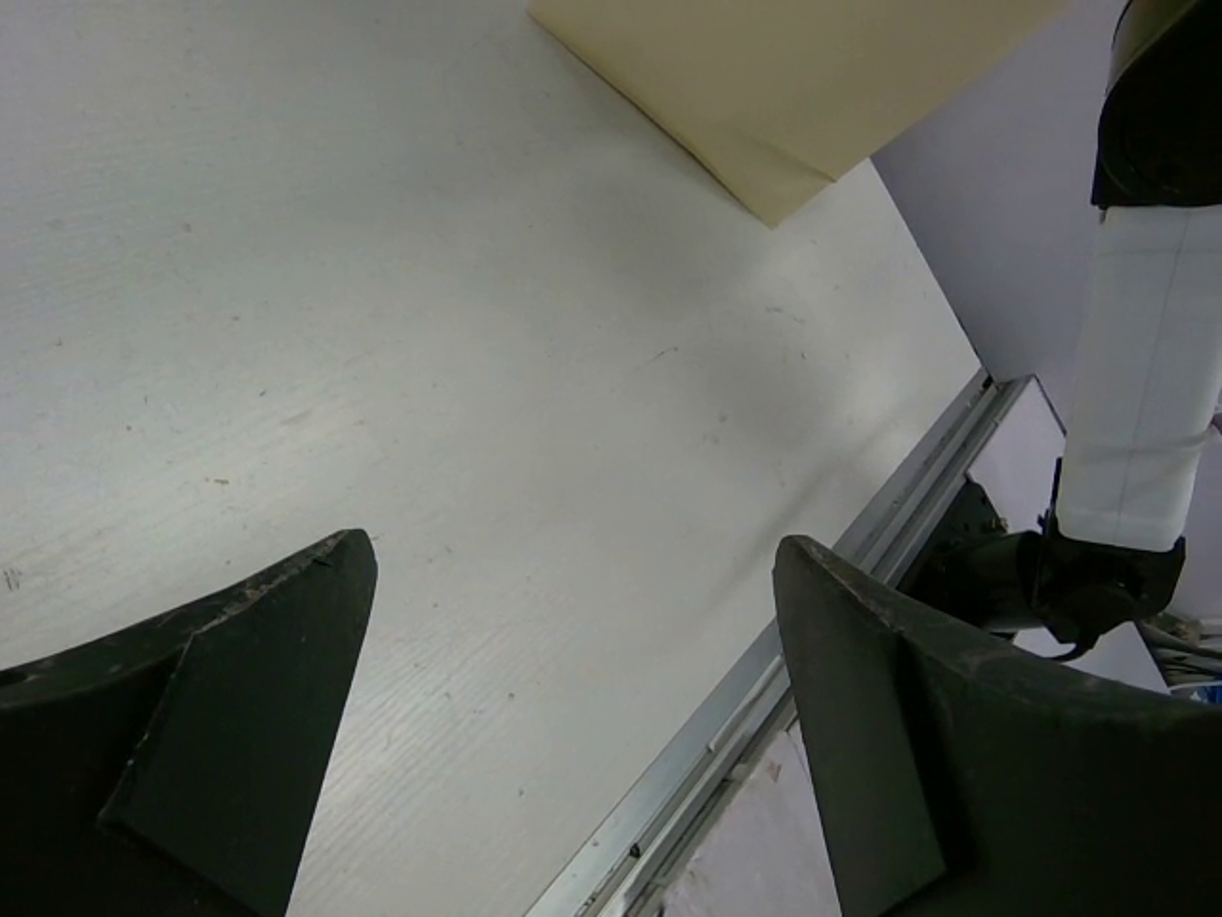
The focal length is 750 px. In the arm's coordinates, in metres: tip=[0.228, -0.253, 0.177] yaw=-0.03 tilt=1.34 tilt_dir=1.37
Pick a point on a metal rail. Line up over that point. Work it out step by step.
Metal rail: at (760, 682)
Going straight down, the gripper lands at: (316, 648)
Gap right in the picture ≈ 0.231 m
Gap up in the picture ≈ 0.006 m (measured in the arm's xy plane; from this camera angle, the point appears below the landing spot)
Picture right, in the arm's axes = (cos(yaw), sin(yaw)) = (cos(-0.03), sin(-0.03)) = (1.000, -0.030)
Picture up, in the arm's axes = (-sin(yaw), cos(yaw)) = (0.030, 1.000)
Move = gap right × picture right + gap up × picture up = 0.231 × (1.000, -0.030) + 0.006 × (0.030, 1.000) = (0.231, -0.001) m
Target = tip + move = (0.228, -0.253) + (0.231, -0.001) = (0.459, -0.254) m
Length of the move = √(0.231² + (-0.001)²) = 0.231 m
Lined up to begin with (within 0.02 m)? 0.231 ≥ 0.02, so no
